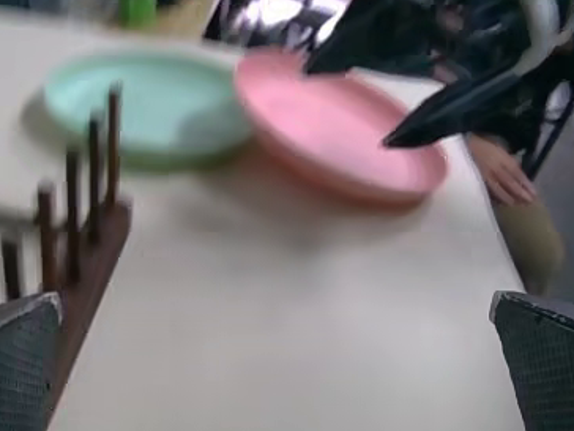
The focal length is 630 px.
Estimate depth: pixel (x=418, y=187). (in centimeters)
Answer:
Approximately 49.8 centimeters.
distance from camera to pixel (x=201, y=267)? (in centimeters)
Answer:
Its depth is about 37.2 centimeters.
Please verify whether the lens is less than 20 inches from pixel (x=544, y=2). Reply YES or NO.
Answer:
YES
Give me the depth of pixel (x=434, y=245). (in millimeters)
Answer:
Around 439 millimeters.
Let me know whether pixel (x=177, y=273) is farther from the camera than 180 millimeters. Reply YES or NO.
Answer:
YES
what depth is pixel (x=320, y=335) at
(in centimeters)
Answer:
Roughly 34.2 centimeters from the viewpoint.
